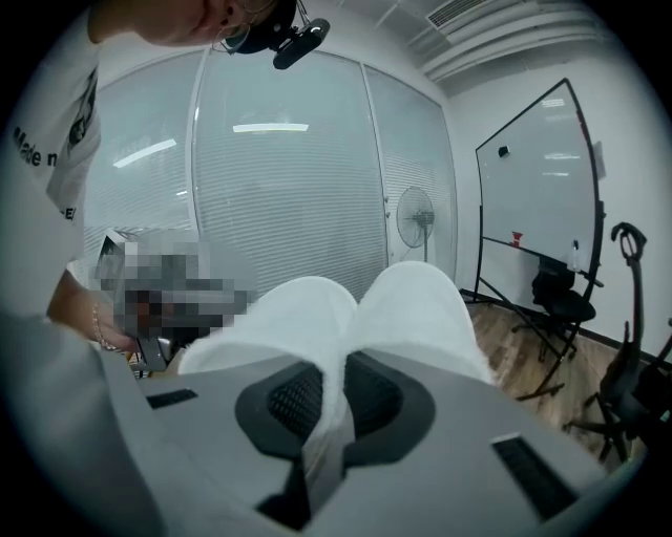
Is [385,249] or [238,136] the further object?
[385,249]

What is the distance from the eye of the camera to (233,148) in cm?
57.5

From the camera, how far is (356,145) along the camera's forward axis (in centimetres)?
83.4

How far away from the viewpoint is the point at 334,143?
77.7cm

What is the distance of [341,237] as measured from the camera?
923mm

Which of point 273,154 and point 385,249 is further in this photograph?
point 385,249

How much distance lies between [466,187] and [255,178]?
6.642ft

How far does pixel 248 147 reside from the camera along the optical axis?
23.79 inches

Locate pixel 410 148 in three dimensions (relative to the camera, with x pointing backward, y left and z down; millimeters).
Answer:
(-1008, -547, -949)

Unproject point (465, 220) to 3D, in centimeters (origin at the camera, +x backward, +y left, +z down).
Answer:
(-154.6, -148.3, -57.2)

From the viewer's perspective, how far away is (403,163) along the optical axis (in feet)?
3.308

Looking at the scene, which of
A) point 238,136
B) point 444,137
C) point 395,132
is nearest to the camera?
point 238,136

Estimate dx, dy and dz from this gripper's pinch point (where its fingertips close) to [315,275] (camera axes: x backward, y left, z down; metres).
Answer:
(-0.794, 0.135, -0.016)

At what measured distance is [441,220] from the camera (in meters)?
1.324

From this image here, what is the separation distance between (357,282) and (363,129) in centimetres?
102.1

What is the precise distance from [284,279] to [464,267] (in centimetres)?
208.2

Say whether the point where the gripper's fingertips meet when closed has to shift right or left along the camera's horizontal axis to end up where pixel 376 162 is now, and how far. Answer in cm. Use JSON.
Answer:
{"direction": "right", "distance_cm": 24.5}

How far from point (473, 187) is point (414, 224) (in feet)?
3.455

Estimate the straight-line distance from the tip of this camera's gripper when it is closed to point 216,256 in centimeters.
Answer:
81.7

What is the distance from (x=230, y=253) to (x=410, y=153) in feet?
4.592

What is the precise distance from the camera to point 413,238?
1177 millimetres

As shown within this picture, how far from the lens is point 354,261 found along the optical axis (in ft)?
3.266

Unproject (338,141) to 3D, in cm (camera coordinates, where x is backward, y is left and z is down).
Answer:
(-78.4, 1.0, -75.5)

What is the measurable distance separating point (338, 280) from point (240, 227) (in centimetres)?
61.9

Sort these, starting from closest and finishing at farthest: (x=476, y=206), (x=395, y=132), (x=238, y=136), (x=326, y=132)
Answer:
1. (x=238, y=136)
2. (x=326, y=132)
3. (x=395, y=132)
4. (x=476, y=206)
